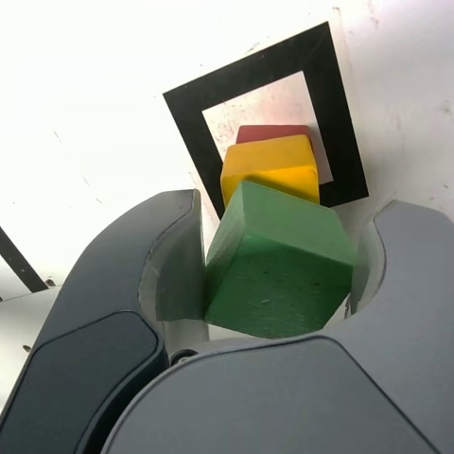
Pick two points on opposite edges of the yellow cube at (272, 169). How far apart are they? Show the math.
Real size ≈ 3.9 cm
Endpoints: (222, 172), (317, 168)
Size in the image = √((317 − 222)² + (172 − 168)²) = 95 px
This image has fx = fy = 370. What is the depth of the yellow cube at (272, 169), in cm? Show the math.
Depth = focal length × real size ÷ size in the image = 370 × 3.9 ÷ 95 = 15.2 cm
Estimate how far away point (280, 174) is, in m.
0.15
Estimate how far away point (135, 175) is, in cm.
25.1
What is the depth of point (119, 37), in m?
0.21
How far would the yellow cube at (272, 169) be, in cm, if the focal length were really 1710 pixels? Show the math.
Depth = focal length × real size ÷ size in the image = 1710 × 3.9 ÷ 95 = 70.2 cm
